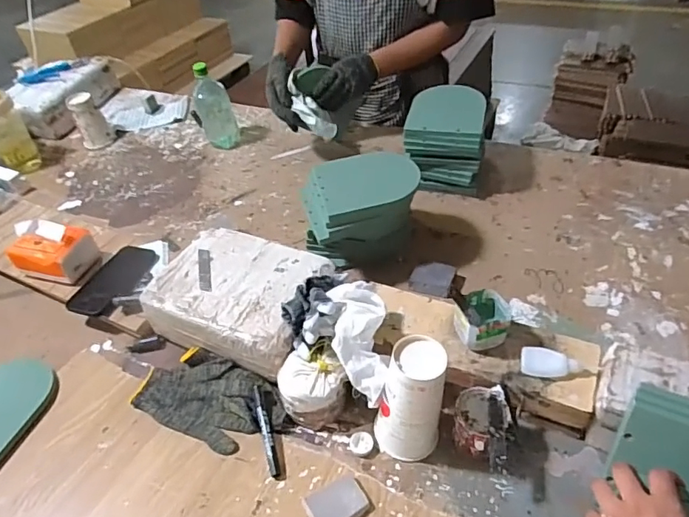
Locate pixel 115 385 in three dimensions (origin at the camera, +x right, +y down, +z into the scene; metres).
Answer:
(-0.358, 0.199, 0.777)

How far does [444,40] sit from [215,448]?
105.8 cm

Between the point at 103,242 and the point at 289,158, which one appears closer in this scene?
the point at 103,242

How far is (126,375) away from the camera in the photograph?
790 millimetres

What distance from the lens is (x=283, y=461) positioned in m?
0.658

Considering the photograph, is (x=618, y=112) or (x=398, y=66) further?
(x=618, y=112)

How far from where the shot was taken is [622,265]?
87.9 cm

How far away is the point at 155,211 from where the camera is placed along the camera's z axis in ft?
3.708

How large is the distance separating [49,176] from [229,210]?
1.813 ft

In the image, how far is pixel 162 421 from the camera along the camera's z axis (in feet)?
2.351

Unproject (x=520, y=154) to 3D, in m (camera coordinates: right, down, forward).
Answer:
(0.399, -0.235, 1.126)

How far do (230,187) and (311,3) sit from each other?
49.6 centimetres

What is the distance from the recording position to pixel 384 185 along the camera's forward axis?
83.8 cm

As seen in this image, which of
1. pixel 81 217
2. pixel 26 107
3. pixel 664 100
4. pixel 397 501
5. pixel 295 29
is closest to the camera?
pixel 397 501

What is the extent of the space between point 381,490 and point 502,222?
57.6 centimetres

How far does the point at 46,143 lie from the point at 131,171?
342mm

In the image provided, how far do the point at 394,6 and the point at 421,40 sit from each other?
110mm

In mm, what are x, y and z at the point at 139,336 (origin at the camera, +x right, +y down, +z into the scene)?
(-342, 130, 829)

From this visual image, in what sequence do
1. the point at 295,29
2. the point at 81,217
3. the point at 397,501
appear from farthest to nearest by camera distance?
the point at 295,29, the point at 81,217, the point at 397,501

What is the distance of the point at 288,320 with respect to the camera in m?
0.712

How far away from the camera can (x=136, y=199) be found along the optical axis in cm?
116.9

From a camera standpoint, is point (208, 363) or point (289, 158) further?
point (289, 158)

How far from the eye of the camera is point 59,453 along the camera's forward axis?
68.7 cm
